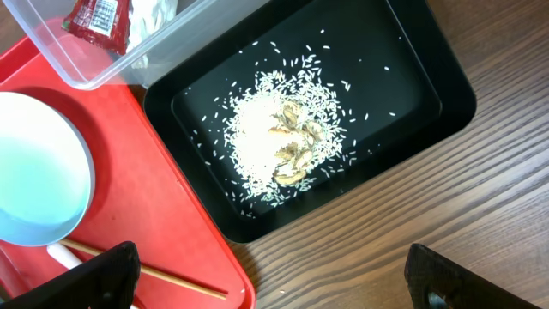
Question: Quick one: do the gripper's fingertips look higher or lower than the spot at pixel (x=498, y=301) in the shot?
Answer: In the shot, the gripper's fingertips appear higher than the spot at pixel (x=498, y=301).

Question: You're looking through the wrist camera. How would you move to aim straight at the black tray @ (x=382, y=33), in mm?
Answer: Shift 106 millimeters right and 65 millimeters up.

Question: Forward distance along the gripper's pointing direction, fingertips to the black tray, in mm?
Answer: That'd be 224 millimeters.

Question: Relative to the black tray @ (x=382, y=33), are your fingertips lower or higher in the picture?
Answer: The fingertips are lower in the picture.

